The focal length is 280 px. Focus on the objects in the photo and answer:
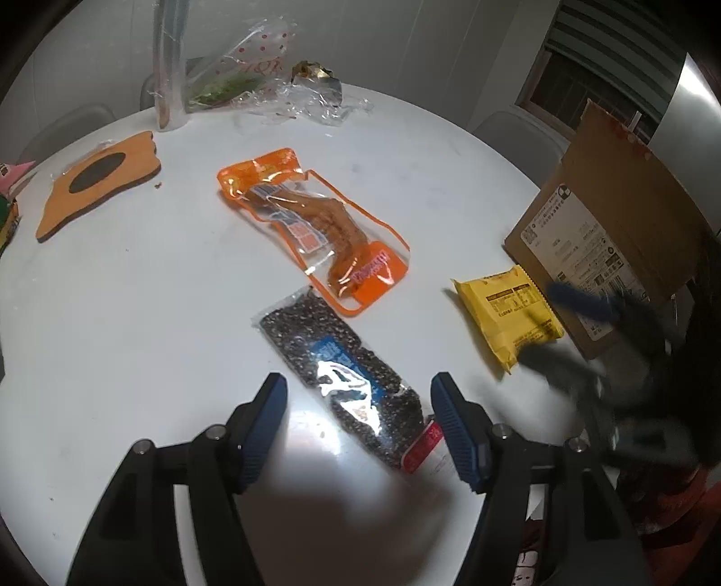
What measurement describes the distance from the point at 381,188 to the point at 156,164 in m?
0.260

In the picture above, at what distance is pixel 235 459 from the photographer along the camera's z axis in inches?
2.63

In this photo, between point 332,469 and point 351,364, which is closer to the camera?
point 332,469

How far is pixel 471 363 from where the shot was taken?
0.568ft

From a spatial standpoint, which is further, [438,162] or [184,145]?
[438,162]

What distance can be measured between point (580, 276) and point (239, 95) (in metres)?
0.503

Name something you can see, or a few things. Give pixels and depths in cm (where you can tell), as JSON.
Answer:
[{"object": "desk", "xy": [135, 316], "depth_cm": 13.8}, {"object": "box", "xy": [622, 217]}, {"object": "orange pouch", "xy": [314, 230], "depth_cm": 19.8}, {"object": "seed pack", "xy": [342, 378], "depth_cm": 14.5}]

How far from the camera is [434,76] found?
1.099 metres

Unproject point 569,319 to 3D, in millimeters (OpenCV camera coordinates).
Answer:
(199, 14, 207)

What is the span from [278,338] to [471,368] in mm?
125

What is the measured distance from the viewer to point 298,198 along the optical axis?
8.17 inches

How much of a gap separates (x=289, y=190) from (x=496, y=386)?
0.713 feet

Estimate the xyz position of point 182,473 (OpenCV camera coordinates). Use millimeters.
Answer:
(-55, 53, 61)

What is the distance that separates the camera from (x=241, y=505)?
3.91 inches

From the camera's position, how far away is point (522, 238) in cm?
23.1

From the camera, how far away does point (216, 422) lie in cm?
12.0

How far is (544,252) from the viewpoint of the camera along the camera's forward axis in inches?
8.43

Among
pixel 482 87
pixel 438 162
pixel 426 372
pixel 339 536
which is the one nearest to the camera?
pixel 339 536
